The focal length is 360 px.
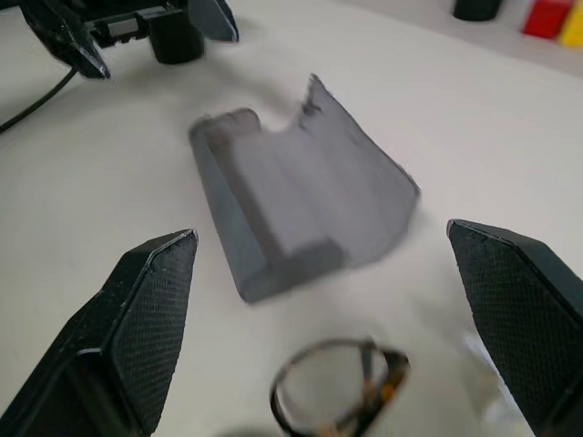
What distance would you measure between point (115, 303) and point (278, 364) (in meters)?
0.125

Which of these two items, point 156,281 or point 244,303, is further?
point 244,303

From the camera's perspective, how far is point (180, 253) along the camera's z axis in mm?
89

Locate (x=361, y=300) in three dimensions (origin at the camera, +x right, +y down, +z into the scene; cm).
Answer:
(4.0, 4.5, 19.4)

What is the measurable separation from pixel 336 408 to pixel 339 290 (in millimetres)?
61

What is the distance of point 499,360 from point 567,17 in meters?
0.516

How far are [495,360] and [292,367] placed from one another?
4.31 inches

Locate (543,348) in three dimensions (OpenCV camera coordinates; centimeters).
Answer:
(4.6, 2.4, 6.4)

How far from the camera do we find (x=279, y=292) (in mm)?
201

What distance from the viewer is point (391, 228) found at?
0.228 meters

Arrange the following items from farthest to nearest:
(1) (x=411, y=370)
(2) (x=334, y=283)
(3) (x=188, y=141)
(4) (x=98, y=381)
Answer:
(3) (x=188, y=141), (2) (x=334, y=283), (1) (x=411, y=370), (4) (x=98, y=381)

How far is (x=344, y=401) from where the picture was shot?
0.524 ft

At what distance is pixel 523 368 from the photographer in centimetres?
6.9

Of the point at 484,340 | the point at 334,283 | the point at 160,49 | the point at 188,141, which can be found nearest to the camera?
the point at 484,340

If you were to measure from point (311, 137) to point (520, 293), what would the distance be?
0.244m

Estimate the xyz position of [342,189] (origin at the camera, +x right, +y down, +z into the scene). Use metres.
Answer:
(0.039, -0.020, 0.256)

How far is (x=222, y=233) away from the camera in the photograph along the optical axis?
214 mm

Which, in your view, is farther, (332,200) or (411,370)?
(332,200)

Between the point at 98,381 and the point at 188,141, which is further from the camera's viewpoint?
the point at 188,141

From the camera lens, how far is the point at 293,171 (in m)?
0.273

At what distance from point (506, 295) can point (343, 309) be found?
0.122 meters

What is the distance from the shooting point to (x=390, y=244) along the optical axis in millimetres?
220

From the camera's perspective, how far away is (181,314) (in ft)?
0.284
